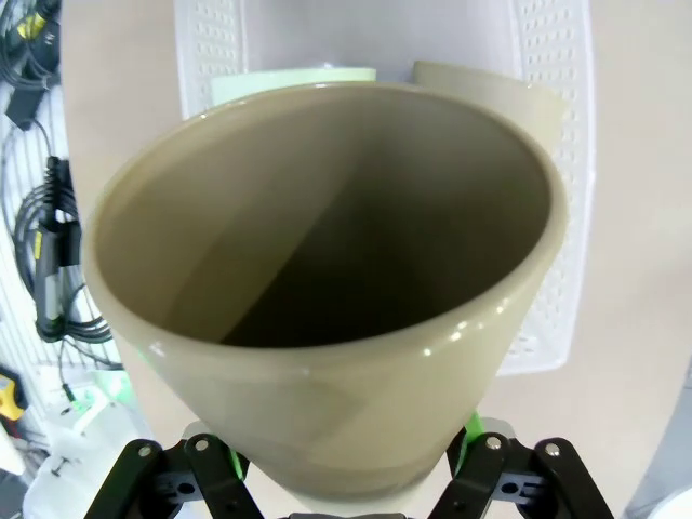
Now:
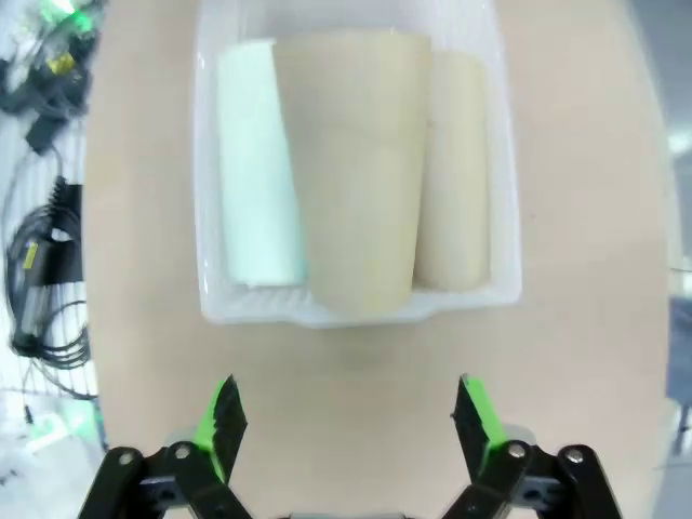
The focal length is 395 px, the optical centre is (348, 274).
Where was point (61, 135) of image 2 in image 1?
[43, 107]
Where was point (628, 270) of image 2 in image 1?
[675, 287]
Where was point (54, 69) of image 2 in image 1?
[22, 32]
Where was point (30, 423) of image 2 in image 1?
[72, 400]
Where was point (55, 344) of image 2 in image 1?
[82, 319]
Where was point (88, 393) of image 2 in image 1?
[121, 362]
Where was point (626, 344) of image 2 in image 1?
[656, 354]
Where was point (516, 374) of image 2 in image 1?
[547, 384]
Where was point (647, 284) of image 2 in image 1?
[689, 300]
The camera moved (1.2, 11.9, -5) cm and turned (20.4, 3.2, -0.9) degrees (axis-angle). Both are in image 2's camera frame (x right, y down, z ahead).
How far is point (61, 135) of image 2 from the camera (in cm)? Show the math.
Same point in image 1: (43, 107)
Lens distortion: too large to triangulate
Depth ≈ 45.4 cm
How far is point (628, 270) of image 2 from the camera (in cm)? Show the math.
Same point in image 1: (675, 287)
Lens distortion: too large to triangulate
Depth ≈ 32.0 cm
